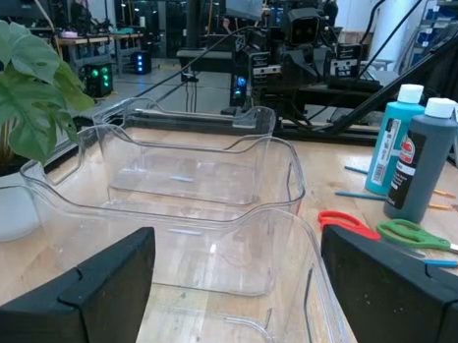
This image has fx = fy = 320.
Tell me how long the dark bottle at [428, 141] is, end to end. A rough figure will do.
Roughly 16 cm.
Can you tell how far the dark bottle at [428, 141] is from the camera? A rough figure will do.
Roughly 37 cm.
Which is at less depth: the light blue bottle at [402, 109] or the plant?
The plant.
